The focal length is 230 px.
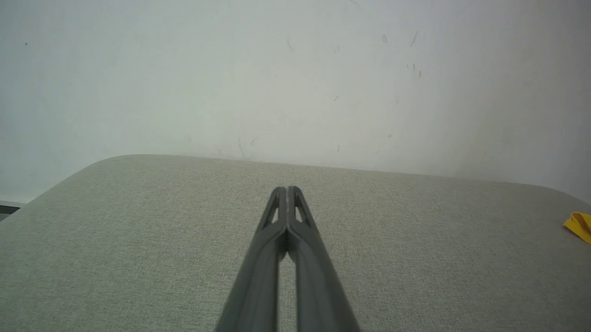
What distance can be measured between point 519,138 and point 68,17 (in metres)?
1.149

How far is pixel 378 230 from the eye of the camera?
0.300 metres

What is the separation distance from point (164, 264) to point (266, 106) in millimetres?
418

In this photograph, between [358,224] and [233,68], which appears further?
[233,68]

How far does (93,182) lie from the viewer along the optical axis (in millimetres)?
385

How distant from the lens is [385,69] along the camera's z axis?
0.512m

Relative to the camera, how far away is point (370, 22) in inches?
18.48

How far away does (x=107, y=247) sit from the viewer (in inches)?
10.05

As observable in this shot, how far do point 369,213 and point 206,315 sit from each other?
238mm

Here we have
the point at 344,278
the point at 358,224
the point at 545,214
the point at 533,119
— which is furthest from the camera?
the point at 533,119

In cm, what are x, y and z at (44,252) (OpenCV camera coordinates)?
(-28.5, 10.5, 24.7)

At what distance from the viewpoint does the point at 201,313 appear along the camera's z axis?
200 mm

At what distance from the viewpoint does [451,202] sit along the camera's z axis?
0.379m

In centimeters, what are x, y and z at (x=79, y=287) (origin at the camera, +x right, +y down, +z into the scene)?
(-20.9, 12.3, 21.3)

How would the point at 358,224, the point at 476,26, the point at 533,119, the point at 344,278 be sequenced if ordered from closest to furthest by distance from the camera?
1. the point at 344,278
2. the point at 358,224
3. the point at 476,26
4. the point at 533,119

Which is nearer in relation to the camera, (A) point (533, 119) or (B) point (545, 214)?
(B) point (545, 214)

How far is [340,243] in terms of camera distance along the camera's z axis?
27.6 cm

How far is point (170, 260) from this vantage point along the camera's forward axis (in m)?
0.243

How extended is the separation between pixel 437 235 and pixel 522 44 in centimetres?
50.4

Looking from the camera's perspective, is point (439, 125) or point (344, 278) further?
point (439, 125)

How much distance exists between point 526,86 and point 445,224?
1.529ft

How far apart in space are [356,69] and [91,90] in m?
0.671

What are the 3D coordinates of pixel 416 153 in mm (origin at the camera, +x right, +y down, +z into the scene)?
(331, -20, 608)
